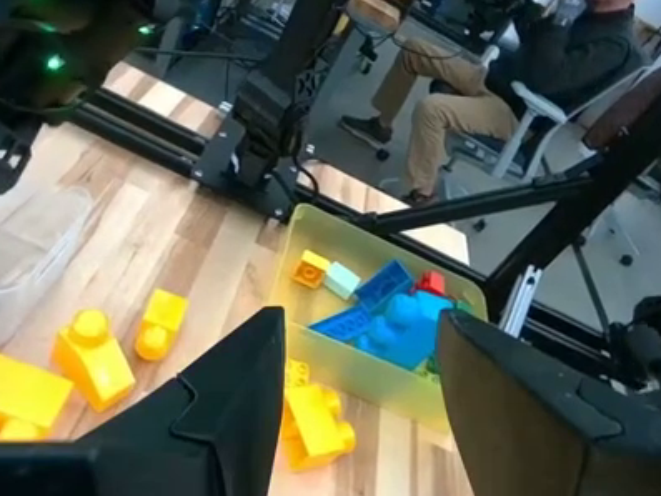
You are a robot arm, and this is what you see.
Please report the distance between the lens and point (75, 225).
52.8 cm.
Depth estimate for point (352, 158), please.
268.2 cm.
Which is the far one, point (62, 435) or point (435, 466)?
Point (435, 466).
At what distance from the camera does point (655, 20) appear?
398.1 cm.
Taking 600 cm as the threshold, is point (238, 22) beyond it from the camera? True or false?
False.
